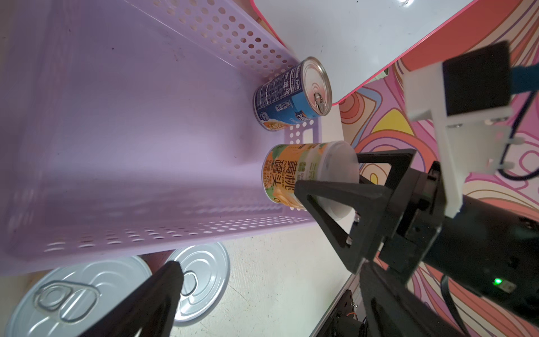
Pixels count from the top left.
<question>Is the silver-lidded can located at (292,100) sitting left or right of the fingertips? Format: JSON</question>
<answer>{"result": "right"}</answer>
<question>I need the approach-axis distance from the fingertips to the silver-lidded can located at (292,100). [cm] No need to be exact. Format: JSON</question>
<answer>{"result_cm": 23}</answer>
